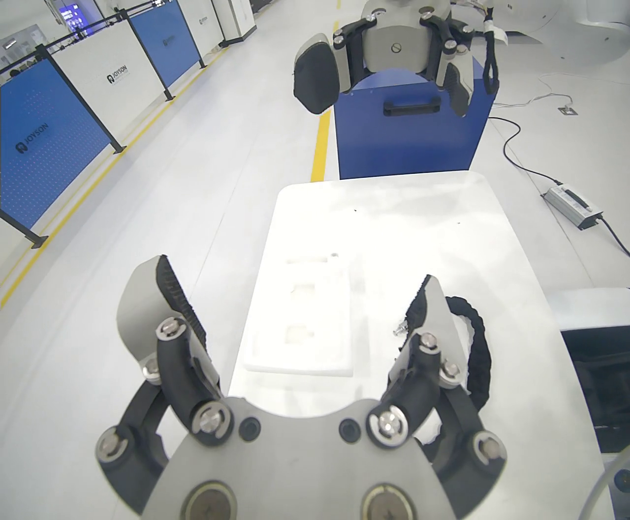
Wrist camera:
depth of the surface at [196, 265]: 145cm
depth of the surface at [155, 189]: 209cm
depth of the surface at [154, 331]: 9cm
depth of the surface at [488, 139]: 163cm
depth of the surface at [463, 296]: 46cm
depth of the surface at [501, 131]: 165cm
